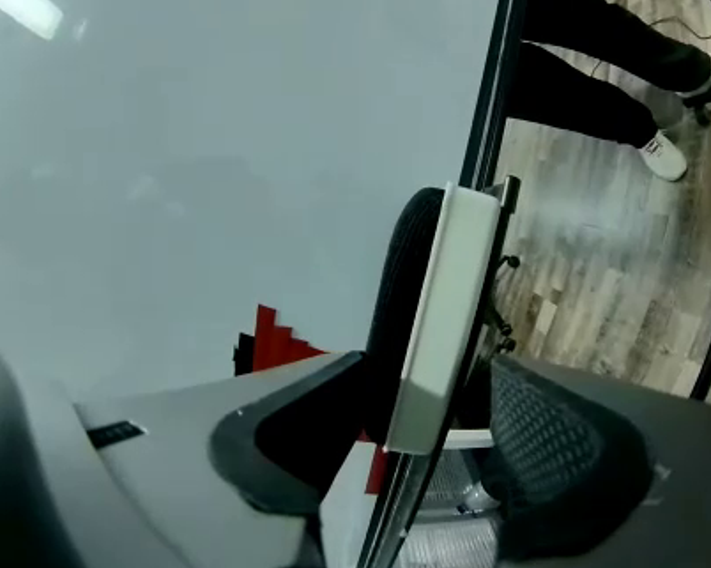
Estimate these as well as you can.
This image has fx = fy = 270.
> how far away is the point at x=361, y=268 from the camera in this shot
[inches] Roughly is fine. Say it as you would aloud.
five inches
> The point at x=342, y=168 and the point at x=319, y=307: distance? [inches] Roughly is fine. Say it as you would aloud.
three inches
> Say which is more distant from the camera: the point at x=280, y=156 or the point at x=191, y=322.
the point at x=191, y=322
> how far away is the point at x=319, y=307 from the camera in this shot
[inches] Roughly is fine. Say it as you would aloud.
six inches
